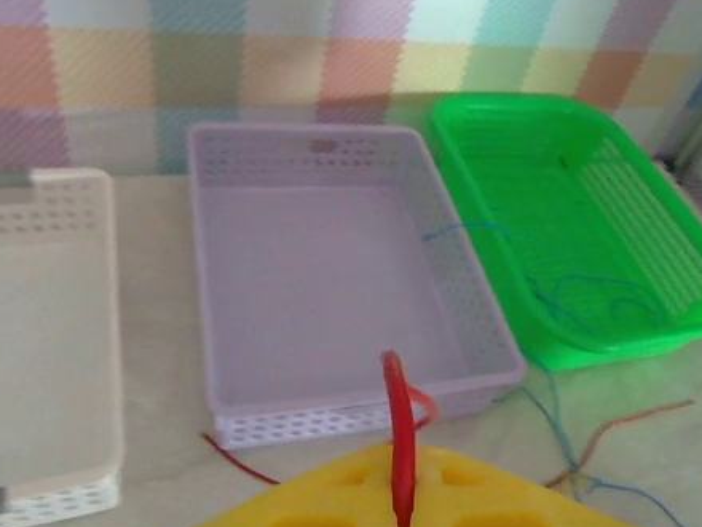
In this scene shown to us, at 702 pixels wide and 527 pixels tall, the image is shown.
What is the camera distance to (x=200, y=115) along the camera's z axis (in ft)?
2.25

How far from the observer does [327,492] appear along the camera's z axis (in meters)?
0.08

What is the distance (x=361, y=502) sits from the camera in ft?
0.24

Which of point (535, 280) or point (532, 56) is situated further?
point (532, 56)

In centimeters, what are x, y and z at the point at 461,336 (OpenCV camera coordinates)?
(10.8, 7.1, 60.7)

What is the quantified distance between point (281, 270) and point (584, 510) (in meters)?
0.58

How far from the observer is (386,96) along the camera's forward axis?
2.404 feet

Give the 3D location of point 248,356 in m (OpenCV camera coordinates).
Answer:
(-0.091, 0.083, 0.570)

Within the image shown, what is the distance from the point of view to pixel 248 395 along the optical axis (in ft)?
1.78

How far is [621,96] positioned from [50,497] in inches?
31.56

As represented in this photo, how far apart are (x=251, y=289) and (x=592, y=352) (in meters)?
0.32

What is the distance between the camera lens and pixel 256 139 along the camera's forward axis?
0.67 meters

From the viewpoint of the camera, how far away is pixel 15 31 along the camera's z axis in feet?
1.88

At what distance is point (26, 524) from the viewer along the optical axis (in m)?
0.45

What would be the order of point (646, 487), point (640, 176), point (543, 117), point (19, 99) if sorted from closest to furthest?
point (646, 487)
point (19, 99)
point (640, 176)
point (543, 117)

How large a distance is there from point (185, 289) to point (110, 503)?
20.8 centimetres

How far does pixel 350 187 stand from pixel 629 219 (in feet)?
1.13

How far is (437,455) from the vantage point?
86 millimetres

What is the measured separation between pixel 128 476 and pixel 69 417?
0.225ft

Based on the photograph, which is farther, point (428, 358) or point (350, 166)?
point (350, 166)

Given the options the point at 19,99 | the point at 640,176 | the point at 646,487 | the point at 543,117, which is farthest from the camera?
the point at 543,117

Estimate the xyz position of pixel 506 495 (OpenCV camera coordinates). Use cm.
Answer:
(1.8, 2.7, 7.4)

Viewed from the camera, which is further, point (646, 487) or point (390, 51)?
point (390, 51)
